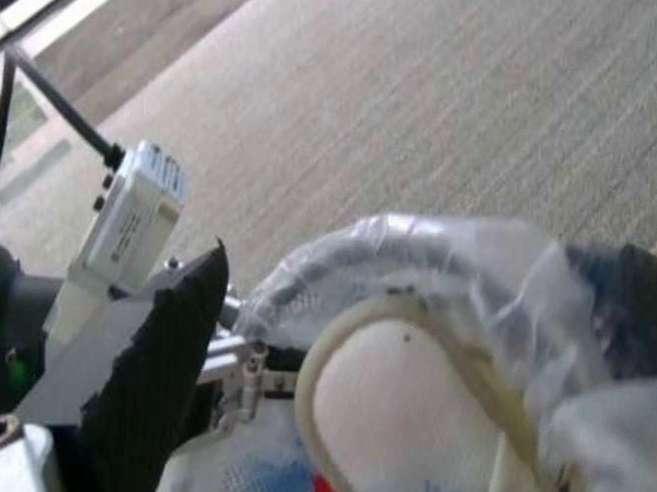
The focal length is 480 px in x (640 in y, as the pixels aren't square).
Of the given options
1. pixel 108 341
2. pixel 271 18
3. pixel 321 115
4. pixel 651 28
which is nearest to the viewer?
pixel 108 341

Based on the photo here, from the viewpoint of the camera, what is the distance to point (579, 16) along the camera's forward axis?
1.005 m

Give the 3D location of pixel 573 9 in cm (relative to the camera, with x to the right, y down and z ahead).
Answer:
(54.5, -39.8, 102.9)

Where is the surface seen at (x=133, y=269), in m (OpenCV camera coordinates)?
(-0.080, 0.008, 0.210)

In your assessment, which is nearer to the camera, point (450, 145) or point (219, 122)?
point (450, 145)

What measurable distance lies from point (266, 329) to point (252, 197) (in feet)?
3.244

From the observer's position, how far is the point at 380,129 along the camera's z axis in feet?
3.666

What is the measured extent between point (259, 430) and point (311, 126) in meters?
1.084

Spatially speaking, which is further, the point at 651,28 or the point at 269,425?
the point at 651,28

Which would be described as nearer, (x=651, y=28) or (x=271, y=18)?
(x=651, y=28)

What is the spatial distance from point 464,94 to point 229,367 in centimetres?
92.6

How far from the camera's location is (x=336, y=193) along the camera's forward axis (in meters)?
1.049

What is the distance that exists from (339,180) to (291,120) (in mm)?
340

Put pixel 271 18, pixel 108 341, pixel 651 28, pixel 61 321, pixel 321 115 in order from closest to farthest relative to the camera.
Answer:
pixel 108 341
pixel 61 321
pixel 651 28
pixel 321 115
pixel 271 18

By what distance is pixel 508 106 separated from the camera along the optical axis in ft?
3.082

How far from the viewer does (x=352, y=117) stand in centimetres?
120.8

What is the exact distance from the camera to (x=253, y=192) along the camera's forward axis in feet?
3.992

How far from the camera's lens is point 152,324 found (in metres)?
0.094

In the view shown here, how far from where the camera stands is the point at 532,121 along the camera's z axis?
0.877m

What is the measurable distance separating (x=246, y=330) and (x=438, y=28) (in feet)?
3.879

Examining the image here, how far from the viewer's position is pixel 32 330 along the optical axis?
206 millimetres

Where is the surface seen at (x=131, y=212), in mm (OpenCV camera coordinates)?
(-79, -10, 205)

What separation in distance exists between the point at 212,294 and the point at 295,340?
0.401ft
